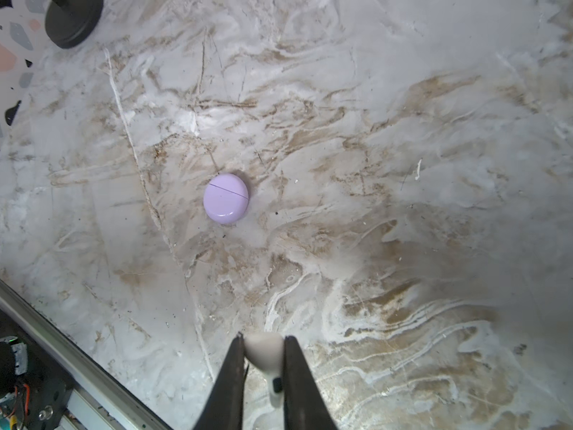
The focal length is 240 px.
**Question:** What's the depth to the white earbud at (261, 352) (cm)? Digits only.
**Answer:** 8.4

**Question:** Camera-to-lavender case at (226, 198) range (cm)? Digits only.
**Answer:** 24.2

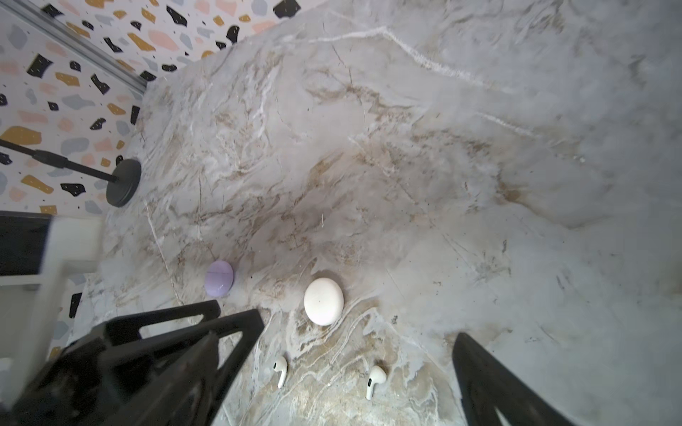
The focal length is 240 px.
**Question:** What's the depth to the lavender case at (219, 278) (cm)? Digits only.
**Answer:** 35.5

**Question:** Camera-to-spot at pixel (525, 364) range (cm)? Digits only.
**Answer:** 20.5

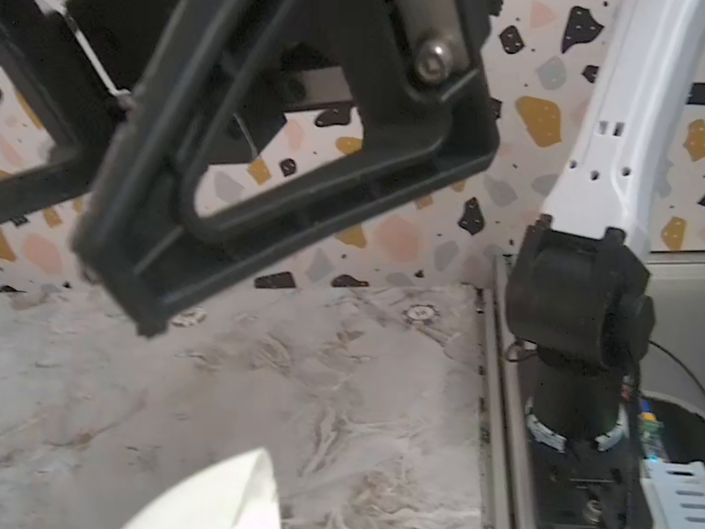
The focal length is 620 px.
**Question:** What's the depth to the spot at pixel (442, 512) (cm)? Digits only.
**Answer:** 40.9

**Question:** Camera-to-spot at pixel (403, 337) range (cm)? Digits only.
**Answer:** 61.5

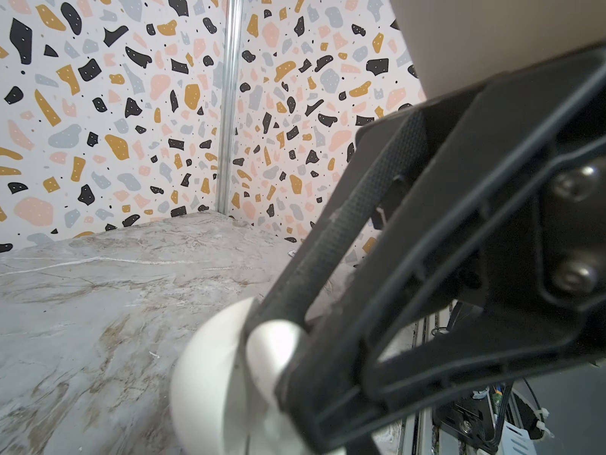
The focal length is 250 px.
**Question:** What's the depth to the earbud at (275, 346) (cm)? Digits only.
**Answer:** 5.7

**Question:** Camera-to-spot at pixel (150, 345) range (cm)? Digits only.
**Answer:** 33.5

